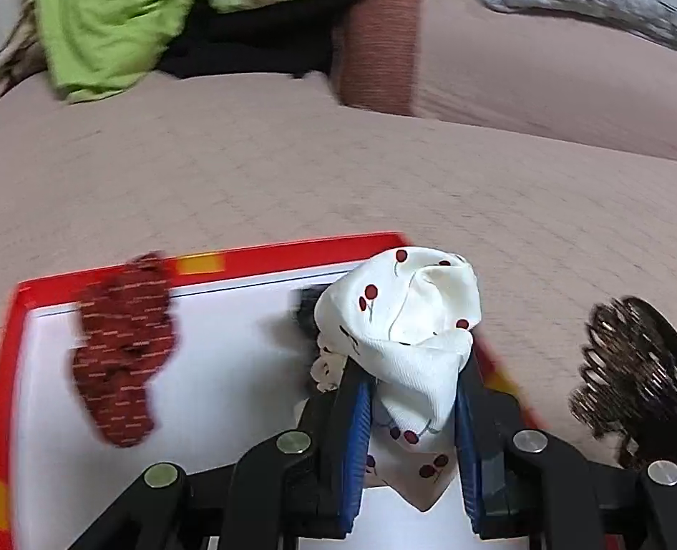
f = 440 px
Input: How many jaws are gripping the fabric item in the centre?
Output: Two jaws are gripping the fabric item.
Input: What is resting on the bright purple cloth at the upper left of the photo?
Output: The cloth at the upper left is bright green rather than purple, and nothing is evidently resting on it.
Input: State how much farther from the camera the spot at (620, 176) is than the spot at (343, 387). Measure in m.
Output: about 0.372m
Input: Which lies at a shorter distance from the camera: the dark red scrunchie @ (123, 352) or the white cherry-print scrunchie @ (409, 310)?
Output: the white cherry-print scrunchie
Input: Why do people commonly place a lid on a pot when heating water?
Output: A lid retains heat and steam, which helps the water boil more quickly.
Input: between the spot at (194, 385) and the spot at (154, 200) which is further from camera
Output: the spot at (154, 200)
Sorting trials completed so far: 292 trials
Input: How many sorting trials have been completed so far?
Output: 292 trials
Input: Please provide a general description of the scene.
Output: A two-jawed gripper holds a piece of patterned fabric above a white surface with a coloured border. Other small accessories lie nearby, and the surroundings appear to be a beige, fabric-covered seat or sofa with cloth items at the back.
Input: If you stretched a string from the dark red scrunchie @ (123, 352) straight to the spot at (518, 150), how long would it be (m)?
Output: about 0.480m
